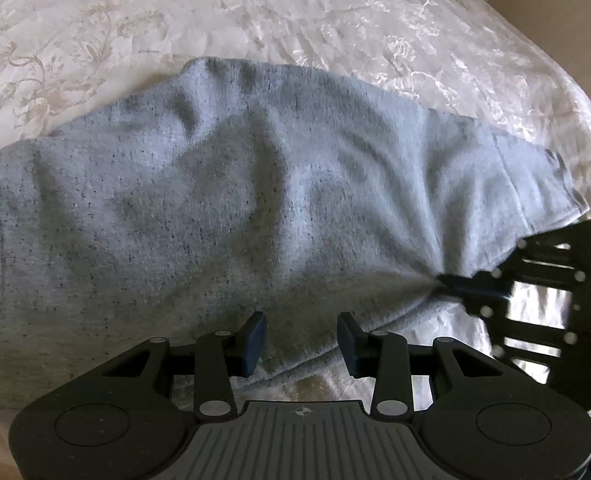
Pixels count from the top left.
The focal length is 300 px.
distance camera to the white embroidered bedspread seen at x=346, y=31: 12 inches.
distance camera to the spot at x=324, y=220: 8 inches.
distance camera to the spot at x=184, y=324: 6 inches.
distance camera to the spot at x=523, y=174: 13 inches.
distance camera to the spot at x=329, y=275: 7 inches.
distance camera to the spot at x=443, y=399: 2 inches.
